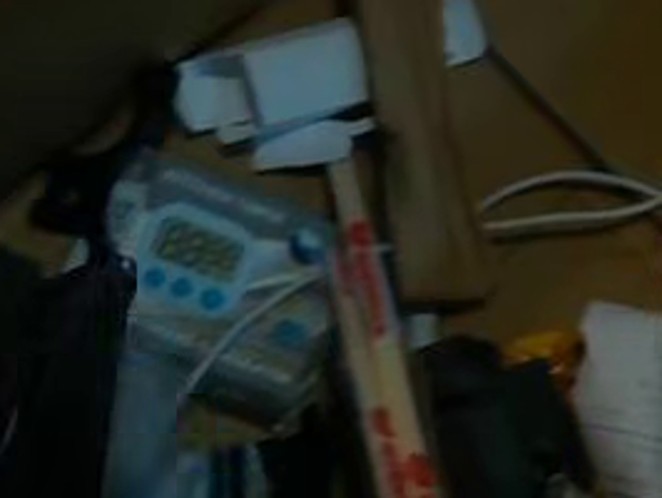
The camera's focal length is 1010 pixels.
distance from camera to the spot at x=16, y=342: 8.4 centimetres
the spot at x=205, y=56 distance to camera: 38.2 centimetres
the spot at x=46, y=197 camera depth: 36.0 centimetres
the spot at x=372, y=354 depth (from camera): 33.6 centimetres
the spot at x=165, y=257 depth from viewpoint: 34.7 centimetres
